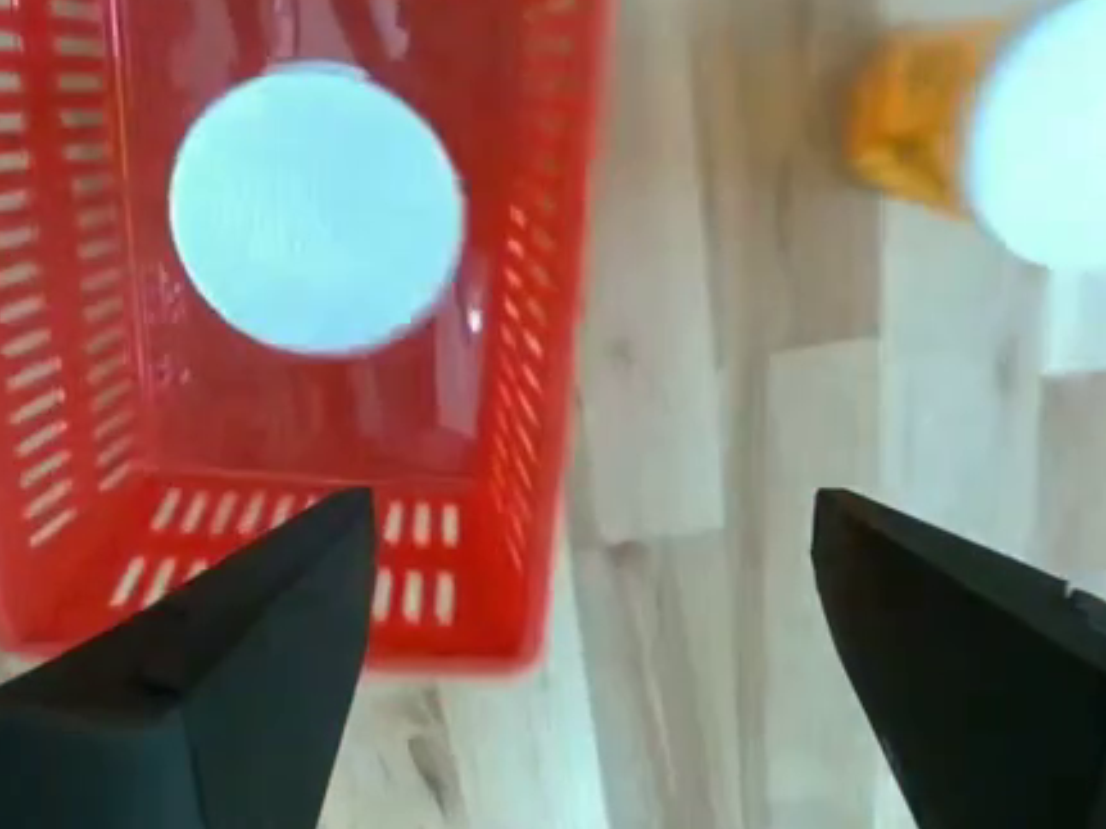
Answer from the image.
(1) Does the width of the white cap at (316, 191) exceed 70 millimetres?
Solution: no
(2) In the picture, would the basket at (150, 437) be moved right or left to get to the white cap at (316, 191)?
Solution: right
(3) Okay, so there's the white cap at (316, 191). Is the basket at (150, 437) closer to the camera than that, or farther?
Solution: farther
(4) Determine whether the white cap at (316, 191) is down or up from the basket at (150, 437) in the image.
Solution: up
